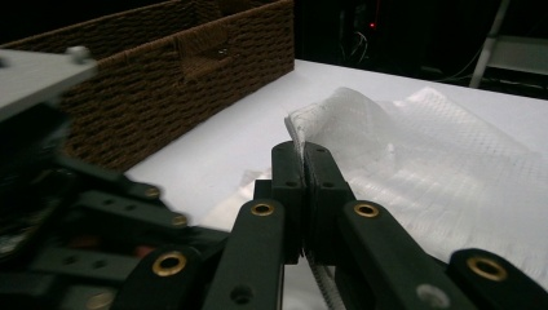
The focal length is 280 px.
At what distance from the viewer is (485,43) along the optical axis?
50.85 inches

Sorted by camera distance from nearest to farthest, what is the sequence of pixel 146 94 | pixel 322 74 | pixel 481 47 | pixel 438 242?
pixel 438 242
pixel 146 94
pixel 322 74
pixel 481 47

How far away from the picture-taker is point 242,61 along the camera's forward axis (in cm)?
40.7

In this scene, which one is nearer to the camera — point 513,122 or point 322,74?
point 513,122

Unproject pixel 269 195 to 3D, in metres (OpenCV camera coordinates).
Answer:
(-0.001, 0.013, 0.088)

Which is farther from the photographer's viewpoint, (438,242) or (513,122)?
(513,122)

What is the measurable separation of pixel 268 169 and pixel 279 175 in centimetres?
20.9

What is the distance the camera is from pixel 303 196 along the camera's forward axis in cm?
8.4

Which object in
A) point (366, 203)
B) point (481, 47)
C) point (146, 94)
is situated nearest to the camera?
point (366, 203)

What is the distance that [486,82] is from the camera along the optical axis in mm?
1449

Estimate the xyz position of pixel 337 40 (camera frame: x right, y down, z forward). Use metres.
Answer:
(0.359, -0.636, 1.559)

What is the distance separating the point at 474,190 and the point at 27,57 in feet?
0.955

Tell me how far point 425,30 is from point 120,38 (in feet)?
4.562

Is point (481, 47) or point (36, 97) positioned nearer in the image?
point (36, 97)

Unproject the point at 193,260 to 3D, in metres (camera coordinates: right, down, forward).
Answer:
(-0.016, 0.021, 0.057)

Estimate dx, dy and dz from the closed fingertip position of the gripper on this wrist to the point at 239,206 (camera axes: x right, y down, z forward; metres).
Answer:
(-0.039, 0.040, 0.144)

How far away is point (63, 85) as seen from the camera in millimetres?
99

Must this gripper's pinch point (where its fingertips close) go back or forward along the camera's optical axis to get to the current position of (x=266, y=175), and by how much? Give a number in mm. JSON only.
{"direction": "forward", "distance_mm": 175}

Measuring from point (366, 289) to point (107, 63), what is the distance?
30.6cm

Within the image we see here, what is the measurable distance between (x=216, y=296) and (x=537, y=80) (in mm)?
1806

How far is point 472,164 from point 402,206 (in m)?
0.085

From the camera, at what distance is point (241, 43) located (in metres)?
0.393

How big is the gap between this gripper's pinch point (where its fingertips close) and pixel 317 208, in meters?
0.036

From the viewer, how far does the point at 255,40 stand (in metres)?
0.412

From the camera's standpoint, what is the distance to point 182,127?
0.366m

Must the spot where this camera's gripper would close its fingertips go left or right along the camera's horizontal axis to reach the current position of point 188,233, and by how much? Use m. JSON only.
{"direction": "left", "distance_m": 0.052}

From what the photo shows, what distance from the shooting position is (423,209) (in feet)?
0.711
